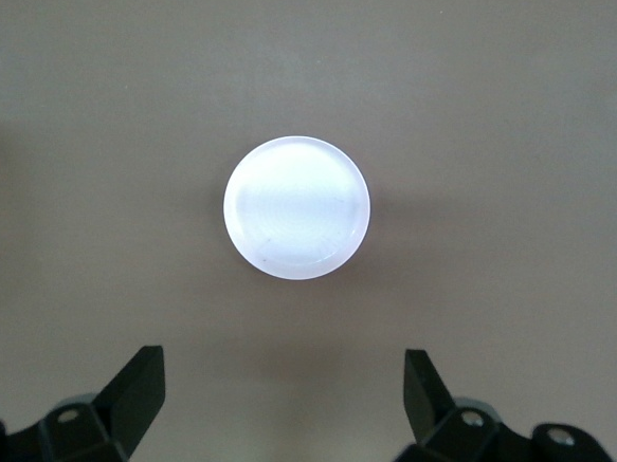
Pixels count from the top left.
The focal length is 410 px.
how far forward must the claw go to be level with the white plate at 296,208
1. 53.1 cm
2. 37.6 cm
2
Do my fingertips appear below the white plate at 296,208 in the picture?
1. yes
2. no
1
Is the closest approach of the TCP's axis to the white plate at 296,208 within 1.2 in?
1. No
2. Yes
2
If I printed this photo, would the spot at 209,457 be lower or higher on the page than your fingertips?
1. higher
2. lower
2
